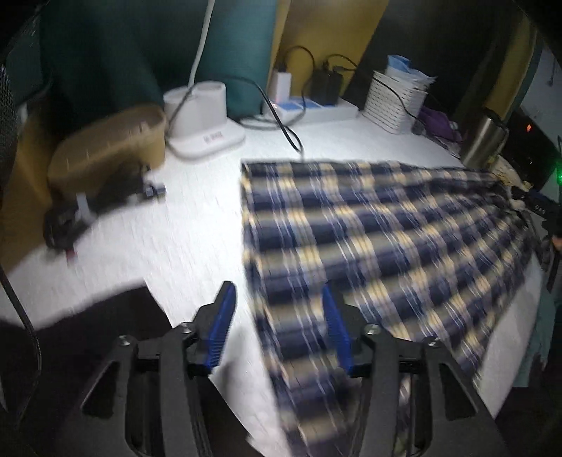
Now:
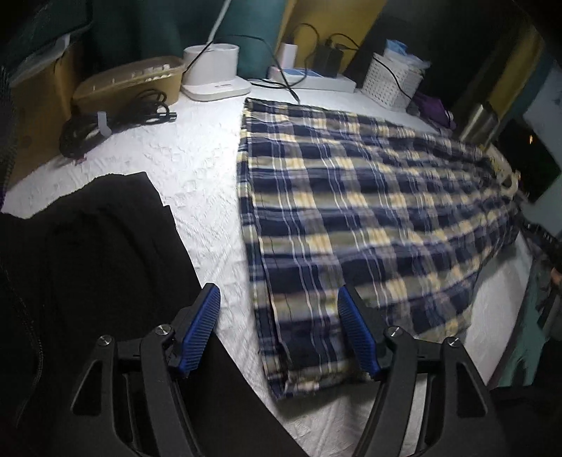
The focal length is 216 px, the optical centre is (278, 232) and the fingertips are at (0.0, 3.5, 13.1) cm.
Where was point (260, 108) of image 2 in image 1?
[260, 173]
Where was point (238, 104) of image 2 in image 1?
[233, 163]
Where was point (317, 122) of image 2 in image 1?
[326, 183]
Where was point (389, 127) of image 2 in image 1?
[404, 173]
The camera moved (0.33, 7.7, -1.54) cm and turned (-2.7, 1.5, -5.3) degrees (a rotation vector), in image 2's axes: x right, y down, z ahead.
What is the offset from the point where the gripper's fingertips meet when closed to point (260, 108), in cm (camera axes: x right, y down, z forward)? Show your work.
Same point in image 1: (260, 173)
Lens distortion: too large to triangulate
Depth ≈ 23.1 cm
Right of the camera ≈ -2.2 cm
Down from the camera ≈ -15.1 cm
Offset = (right, down, depth) − fingertips = (-2.2, -15.1, 23.1) − (0.0, 3.5, 13.1) = (-2.2, -18.6, 10.0) cm
Between the fingers? no
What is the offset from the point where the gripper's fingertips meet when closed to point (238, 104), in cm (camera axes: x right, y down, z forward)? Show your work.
Same point in image 1: (233, 163)
Lens distortion: too large to triangulate
Depth ≈ 26.2 cm
Right of the camera ≈ -5.7 cm
Down from the camera ≈ -18.0 cm
Offset = (right, down, depth) − fingertips = (-5.7, -18.0, 26.2) − (0.0, 3.5, 13.1) = (-5.7, -21.5, 13.1) cm
Between the fingers? no
